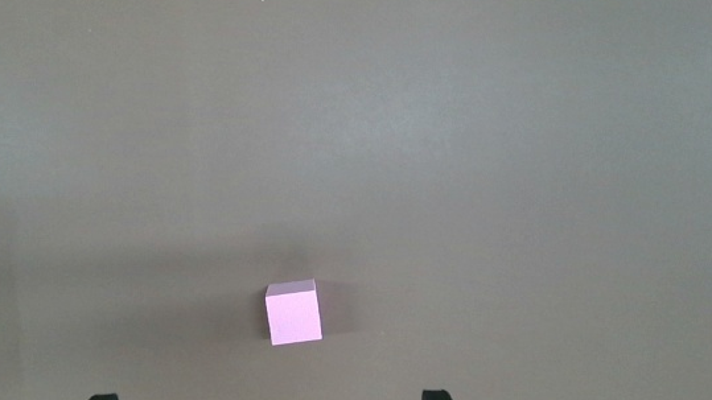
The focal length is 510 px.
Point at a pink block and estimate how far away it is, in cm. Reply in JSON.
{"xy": [292, 301], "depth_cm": 60.5}
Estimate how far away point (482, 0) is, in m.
0.62
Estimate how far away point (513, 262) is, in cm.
65.2
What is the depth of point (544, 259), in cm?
65.1
